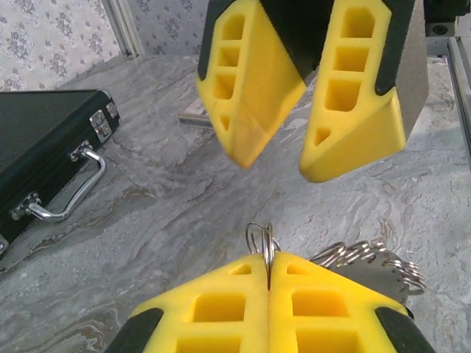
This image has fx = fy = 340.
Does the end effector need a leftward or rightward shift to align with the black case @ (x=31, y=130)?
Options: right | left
left
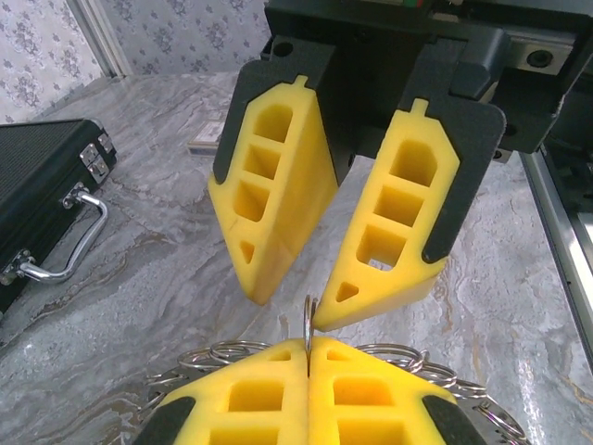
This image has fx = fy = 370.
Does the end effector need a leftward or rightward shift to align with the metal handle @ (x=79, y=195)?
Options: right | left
left
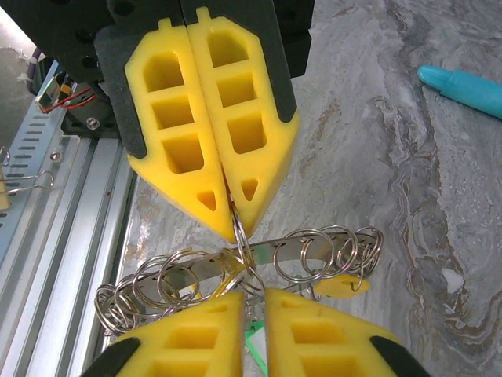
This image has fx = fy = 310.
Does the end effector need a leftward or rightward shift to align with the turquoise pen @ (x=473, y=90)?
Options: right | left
right
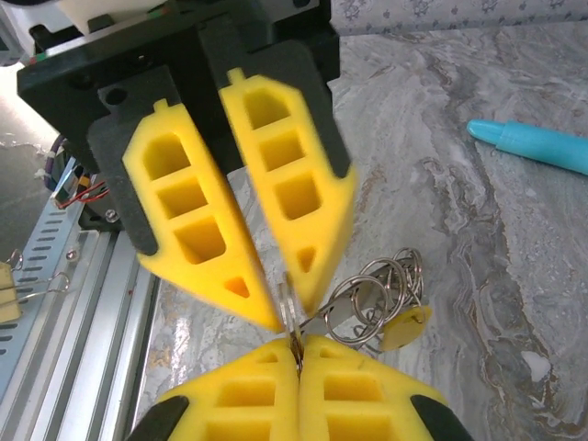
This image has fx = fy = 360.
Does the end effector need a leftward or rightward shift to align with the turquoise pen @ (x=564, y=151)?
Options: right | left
right
